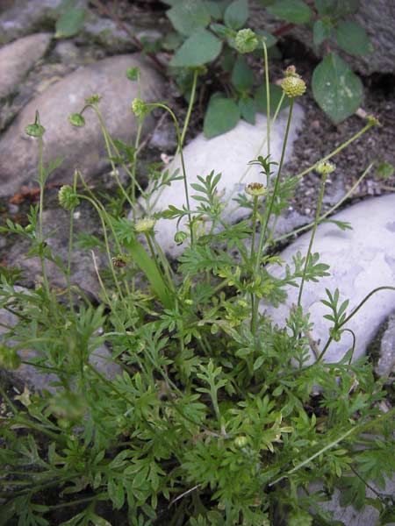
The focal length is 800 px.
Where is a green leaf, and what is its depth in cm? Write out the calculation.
Location: (336, 88)
Edge pixels: (327, 54), (345, 117)
Apparent size = sqrt((345 - 327)^2 + (117 - 54)^2) = 66 px
Physical size: about 2.4 cm
Depth = focal length * physical size / apparent size = 800 * 2.4 / 66 = 29.1 cm
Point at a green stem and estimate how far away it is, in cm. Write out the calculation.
Location: (312, 238)
Edge pixels: (298, 305), (324, 174)
Apparent size = sqrt((324 - 298)^2 + (305 - 174)^2) = 134 px
Physical size: about 3.6 cm
Depth = focal length * physical size / apparent size = 800 * 3.6 / 134 = 21.5 cm
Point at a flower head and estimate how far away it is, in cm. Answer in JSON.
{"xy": [292, 83], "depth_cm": 21.4}
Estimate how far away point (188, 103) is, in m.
0.338
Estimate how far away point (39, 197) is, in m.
0.313
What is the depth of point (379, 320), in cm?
25.9
